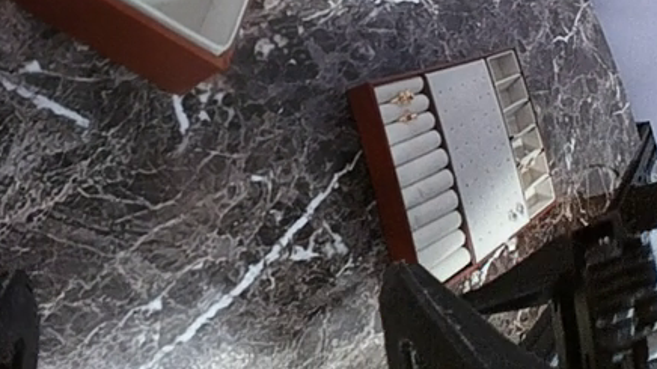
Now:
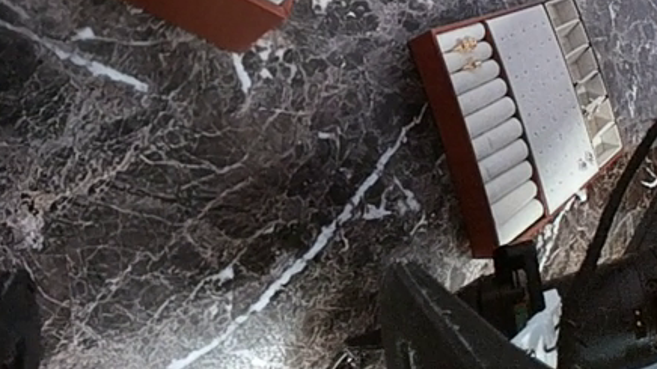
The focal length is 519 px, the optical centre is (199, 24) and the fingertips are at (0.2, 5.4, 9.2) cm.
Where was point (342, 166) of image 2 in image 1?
[273, 208]
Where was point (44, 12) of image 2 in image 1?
out of view
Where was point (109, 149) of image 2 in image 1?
[48, 180]
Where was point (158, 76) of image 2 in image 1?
[100, 112]
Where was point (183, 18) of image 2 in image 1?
[127, 59]
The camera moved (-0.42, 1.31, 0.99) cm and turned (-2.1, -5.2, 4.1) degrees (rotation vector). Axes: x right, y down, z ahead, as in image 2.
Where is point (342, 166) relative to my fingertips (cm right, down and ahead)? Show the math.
Same point in image 1: (273, 208)
Lens distortion: too large to triangulate
Depth ≈ 27.7 cm
Right of the camera ≈ 8.1 cm
Down from the camera ≈ 8.0 cm
Offset = (right, down, depth) - fingertips = (8.1, 8.0, 27.7) - (0.2, 5.4, 9.2) = (7.9, 2.6, 18.5) cm
Between the fingers? no
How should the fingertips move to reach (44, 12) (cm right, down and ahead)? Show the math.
Same point in image 1: out of view, so can't triangulate
Depth ≈ 25.5 cm
Right of the camera ≈ -7.9 cm
Down from the camera ≈ -0.6 cm
Offset = (right, down, depth) - fingertips = (-7.9, -0.6, 25.5) - (0.2, 5.4, 9.2) = (-8.1, -6.0, 16.3) cm
Between the fingers? no
